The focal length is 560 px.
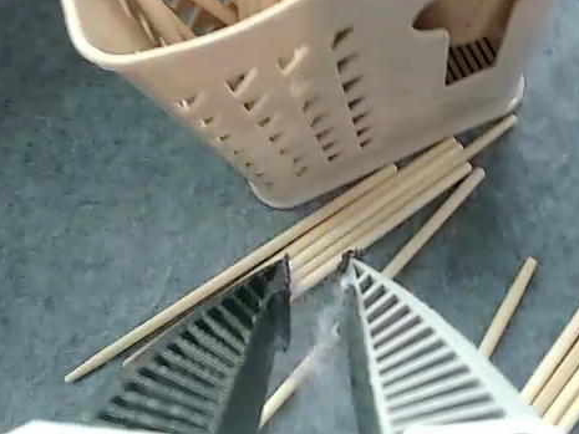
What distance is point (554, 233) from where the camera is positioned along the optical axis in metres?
0.25

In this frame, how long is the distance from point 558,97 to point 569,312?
10.2cm

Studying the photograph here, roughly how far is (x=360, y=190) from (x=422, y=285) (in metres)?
0.05

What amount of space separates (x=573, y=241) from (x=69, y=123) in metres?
0.28

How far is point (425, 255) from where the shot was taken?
26.2 centimetres

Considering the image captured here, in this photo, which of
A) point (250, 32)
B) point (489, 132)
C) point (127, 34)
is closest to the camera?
point (250, 32)

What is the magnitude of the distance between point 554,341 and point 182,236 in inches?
7.20

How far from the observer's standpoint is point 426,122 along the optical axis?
246 mm

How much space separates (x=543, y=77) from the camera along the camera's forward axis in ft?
0.88

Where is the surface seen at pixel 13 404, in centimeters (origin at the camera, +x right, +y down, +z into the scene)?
(-13.9, 9.5, 29.7)

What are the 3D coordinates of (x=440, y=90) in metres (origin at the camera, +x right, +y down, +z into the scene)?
(0.060, -0.050, 0.218)

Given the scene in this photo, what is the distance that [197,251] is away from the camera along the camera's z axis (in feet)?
0.96

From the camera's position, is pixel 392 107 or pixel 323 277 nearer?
pixel 392 107

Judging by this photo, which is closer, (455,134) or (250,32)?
(250,32)

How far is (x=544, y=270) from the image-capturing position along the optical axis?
0.813 ft

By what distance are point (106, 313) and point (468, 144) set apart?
201 millimetres

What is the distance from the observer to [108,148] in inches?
12.56

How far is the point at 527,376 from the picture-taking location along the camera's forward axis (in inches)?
9.46

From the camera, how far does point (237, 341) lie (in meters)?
0.11

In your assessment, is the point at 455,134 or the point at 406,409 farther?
the point at 455,134

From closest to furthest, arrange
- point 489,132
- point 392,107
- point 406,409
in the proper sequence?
1. point 406,409
2. point 392,107
3. point 489,132

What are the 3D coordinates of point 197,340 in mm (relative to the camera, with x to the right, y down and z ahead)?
(-17, 22, 104)

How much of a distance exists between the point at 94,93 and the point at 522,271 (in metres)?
0.25
